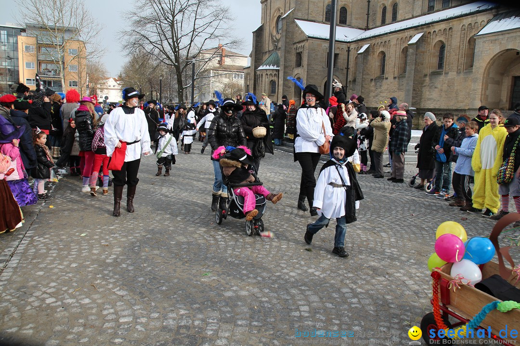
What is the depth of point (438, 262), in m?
3.369
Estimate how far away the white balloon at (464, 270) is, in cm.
306.8
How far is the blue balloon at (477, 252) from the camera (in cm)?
312.7
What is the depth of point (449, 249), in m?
3.092
